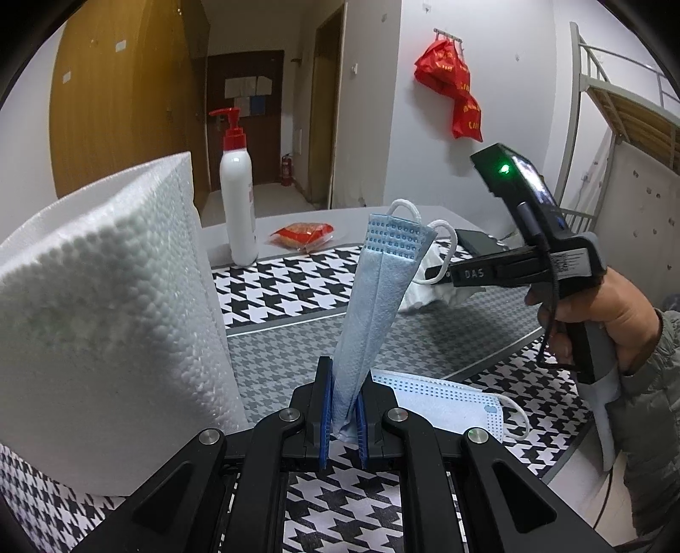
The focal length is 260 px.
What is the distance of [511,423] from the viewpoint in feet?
0.531

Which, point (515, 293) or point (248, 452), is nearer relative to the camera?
point (248, 452)

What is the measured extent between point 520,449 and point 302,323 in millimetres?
225

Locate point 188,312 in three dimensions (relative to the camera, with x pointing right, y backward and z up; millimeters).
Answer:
(-50, -74, -5)

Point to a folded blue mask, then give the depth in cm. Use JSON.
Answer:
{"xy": [374, 306], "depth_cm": 8.5}

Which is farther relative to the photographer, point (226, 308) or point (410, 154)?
point (410, 154)

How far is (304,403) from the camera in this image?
0.088 meters

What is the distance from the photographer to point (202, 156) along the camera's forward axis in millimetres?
2594

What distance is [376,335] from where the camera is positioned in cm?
8.7

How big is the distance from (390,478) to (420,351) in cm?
11.9

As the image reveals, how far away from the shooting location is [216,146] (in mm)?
2843

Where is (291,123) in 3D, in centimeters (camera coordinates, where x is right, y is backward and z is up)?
(-69.7, -302.2, 238.5)

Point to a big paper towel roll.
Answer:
[106,306]

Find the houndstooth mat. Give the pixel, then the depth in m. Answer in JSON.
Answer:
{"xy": [281, 294], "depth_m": 0.280}

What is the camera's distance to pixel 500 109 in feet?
3.763

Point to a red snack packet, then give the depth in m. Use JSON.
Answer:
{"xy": [302, 233], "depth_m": 0.351}

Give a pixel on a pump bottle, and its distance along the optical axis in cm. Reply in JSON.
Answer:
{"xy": [238, 204], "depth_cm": 26.9}

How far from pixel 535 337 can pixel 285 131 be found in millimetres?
3803

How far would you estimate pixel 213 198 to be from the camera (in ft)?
9.569

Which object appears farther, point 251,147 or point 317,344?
point 251,147

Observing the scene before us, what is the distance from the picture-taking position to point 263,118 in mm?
2843

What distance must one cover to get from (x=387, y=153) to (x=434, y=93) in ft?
1.501
